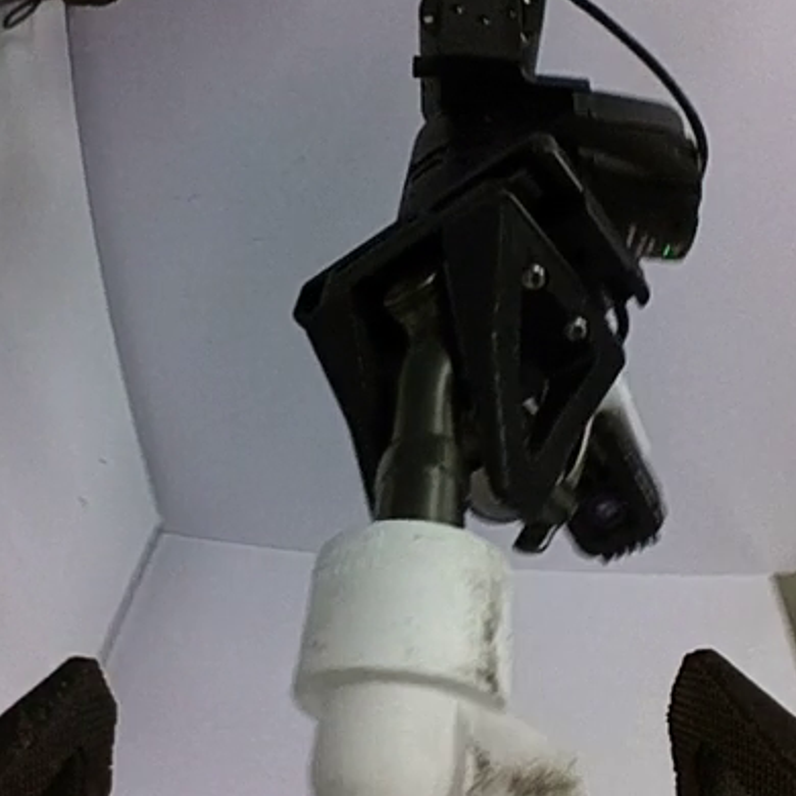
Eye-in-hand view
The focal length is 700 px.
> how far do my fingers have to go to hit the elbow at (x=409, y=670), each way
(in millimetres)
In the tool frame, the elbow at (x=409, y=670) is offset from the fingertips by 0 mm right, 1 mm up and 4 mm forward.
